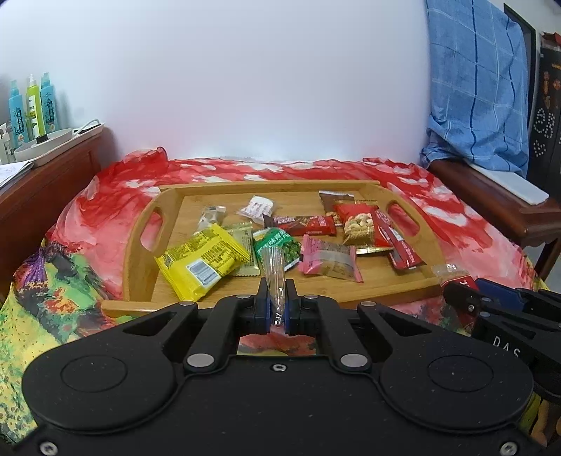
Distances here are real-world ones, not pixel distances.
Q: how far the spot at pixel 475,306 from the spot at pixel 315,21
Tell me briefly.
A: Somewhere around 68 cm.
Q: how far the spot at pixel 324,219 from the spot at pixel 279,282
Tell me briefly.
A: Somewhere around 22 cm.
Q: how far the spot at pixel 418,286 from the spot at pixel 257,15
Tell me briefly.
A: Somewhere around 66 cm.
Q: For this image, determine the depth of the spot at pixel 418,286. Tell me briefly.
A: About 23 cm from the camera.
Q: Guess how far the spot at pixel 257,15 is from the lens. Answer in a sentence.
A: The spot at pixel 257,15 sits about 50 cm away.
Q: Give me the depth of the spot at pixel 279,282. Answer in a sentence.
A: It's about 12 cm away.
